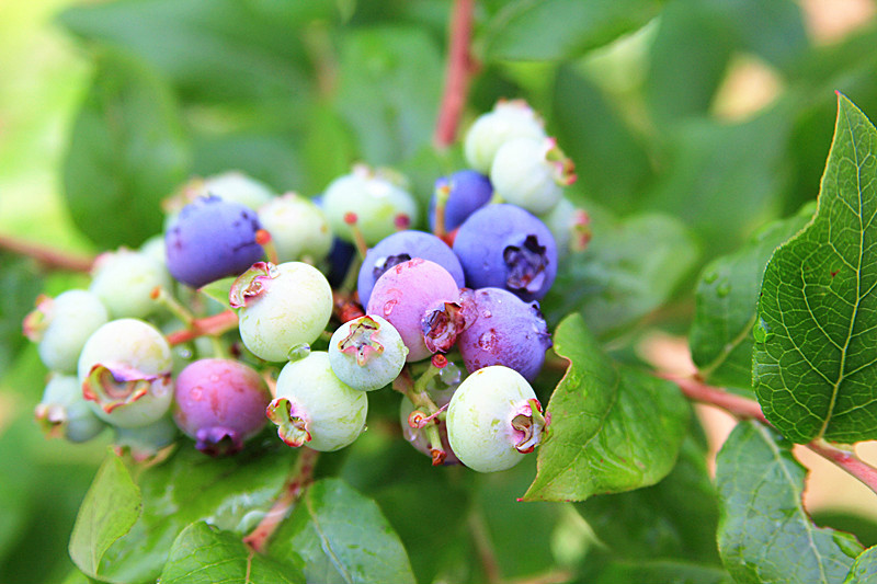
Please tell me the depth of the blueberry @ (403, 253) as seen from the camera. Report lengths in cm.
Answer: 12.1cm
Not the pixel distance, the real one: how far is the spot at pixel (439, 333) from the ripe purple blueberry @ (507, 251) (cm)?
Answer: 1.6cm
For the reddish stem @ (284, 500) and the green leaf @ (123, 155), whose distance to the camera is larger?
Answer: the green leaf
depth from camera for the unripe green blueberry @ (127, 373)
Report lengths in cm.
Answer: 12.1cm
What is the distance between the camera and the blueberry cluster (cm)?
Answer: 11.7cm
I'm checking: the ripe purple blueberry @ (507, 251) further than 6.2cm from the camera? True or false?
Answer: true
